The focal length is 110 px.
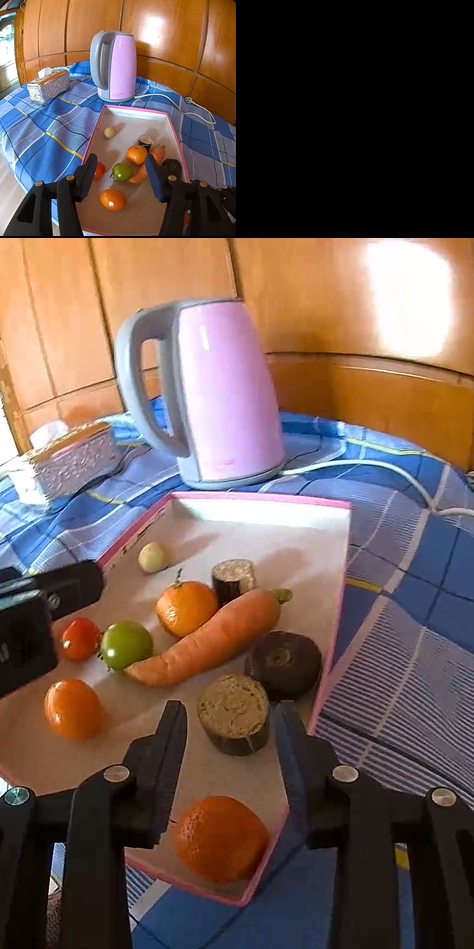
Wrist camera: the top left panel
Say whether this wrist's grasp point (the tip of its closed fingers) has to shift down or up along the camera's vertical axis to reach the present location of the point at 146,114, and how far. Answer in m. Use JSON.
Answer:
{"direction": "up", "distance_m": 0.057}

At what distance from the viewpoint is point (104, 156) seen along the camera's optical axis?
21.5 cm

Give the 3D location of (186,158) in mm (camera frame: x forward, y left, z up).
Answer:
(222, -169, -96)

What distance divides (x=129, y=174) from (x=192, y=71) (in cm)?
51.7

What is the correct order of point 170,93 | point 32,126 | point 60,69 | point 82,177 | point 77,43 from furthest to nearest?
point 77,43, point 170,93, point 60,69, point 32,126, point 82,177

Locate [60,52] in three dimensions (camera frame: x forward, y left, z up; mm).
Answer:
(606, 401, 465)

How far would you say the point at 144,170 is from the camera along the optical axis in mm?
173

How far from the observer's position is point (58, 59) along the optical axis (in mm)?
647

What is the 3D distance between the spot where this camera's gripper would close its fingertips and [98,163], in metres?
0.071

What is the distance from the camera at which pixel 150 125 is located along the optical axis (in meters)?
0.301

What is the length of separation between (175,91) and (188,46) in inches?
9.63

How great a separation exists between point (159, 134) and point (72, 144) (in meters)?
0.216

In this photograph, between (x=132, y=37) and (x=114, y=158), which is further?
(x=132, y=37)

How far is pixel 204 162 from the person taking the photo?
0.699 feet

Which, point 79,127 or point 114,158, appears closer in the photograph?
point 114,158

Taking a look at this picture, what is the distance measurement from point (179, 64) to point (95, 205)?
0.576 meters

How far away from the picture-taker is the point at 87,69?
590 millimetres

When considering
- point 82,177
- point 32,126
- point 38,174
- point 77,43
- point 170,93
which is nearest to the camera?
point 82,177

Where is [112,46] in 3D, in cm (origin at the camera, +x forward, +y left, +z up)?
(27.6, 1.7, 21.0)

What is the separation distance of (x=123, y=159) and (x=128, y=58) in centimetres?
28.8

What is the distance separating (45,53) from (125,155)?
0.949 metres

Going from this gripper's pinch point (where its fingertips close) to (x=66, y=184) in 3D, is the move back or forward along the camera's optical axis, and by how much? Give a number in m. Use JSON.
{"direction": "back", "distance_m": 0.065}

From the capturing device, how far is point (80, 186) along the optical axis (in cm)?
6.6

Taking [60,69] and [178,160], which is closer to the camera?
[178,160]

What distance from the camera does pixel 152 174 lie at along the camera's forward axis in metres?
0.086

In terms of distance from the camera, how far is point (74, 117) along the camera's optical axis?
1.046ft

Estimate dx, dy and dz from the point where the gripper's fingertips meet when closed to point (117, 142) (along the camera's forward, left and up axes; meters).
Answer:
(0.120, 0.004, -0.010)
